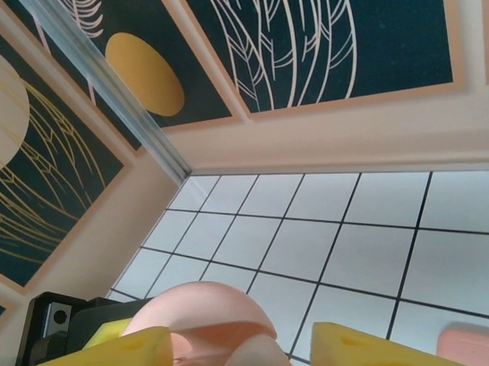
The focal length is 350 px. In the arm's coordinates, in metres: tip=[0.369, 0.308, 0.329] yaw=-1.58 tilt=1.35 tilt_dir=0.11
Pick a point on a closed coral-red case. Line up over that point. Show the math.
Closed coral-red case: pixel (477, 352)
Spot straight below the gripper: (241, 343)
Offset right in the picture ≈ 0.084 m
Offset up in the picture ≈ 0.108 m (measured parallel to the ground, though from here the point appears below the landing spot)
Picture right, in the arm's axes = (cos(yaw), sin(yaw)) = (cos(-1.58), sin(-1.58)) = (-0.009, -1.000)
Picture up, in the arm's axes = (-sin(yaw), cos(yaw)) = (1.000, -0.009)
Move = offset right * picture right + offset up * picture up = 0.084 * (-0.009, -1.000) + 0.108 * (1.000, -0.009) = (0.107, -0.085) m
Goal = tip + move = (0.369, 0.308) + (0.107, -0.085) = (0.476, 0.223) m
Length of the move = sqrt(0.107^2 + (-0.085)^2) = 0.137 m
Lined up before the move (within 0.02 m)? 0.137 >= 0.02, so no
